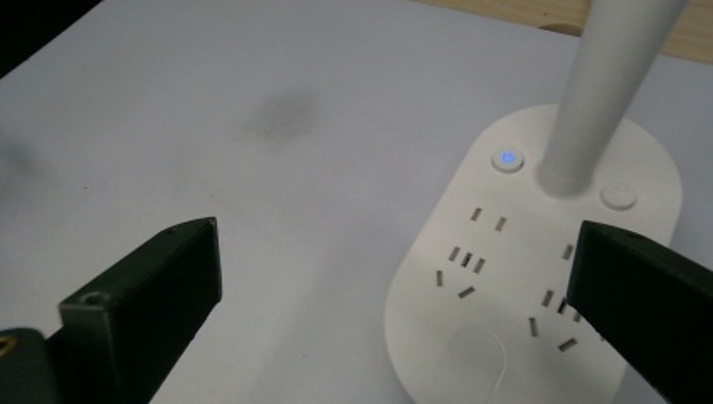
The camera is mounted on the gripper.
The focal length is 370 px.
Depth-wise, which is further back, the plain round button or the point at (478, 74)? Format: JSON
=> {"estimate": "point at (478, 74)"}
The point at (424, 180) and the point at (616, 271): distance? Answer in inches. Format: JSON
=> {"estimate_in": 6.1}
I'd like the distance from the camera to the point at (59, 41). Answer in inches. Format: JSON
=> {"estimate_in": 18.3}
